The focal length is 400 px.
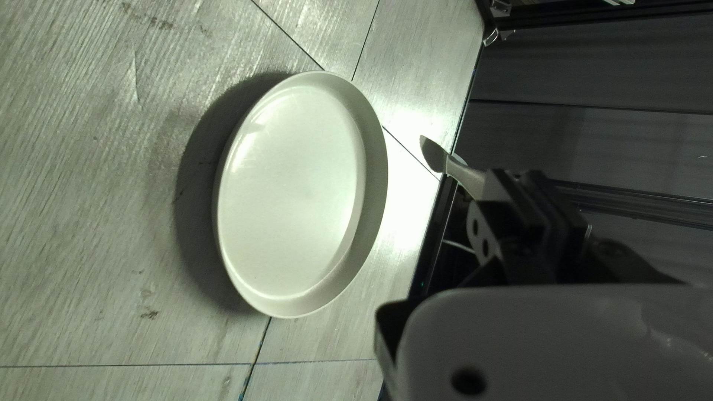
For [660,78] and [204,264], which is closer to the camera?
[204,264]

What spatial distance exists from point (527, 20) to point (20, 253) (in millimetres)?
815

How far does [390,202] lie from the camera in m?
0.59

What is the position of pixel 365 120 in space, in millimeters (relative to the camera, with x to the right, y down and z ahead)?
(14, -95, 478)

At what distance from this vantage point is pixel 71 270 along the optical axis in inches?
10.61

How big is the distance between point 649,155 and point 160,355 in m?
2.02

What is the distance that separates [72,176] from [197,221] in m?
0.10

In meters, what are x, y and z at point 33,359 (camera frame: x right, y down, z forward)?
(-0.208, 0.104, 0.259)

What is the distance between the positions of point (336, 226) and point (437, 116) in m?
0.30

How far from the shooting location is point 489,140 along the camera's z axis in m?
2.10

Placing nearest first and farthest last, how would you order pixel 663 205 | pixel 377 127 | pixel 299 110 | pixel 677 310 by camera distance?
pixel 677 310 → pixel 299 110 → pixel 377 127 → pixel 663 205

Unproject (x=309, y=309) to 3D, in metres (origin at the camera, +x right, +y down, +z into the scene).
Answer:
(-0.049, 0.122, 0.447)

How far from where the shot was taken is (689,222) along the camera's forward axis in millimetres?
1620

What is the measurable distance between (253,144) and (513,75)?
5.528 feet

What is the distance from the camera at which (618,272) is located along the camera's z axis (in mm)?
105

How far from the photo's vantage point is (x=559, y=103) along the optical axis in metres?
1.85

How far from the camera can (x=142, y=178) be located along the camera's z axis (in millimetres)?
299

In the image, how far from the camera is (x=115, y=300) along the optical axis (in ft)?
0.97

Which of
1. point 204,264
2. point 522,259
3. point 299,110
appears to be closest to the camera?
point 522,259

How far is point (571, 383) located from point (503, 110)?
2200 millimetres

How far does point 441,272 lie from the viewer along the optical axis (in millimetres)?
728

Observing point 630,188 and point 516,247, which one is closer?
point 516,247

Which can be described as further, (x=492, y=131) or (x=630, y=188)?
(x=492, y=131)
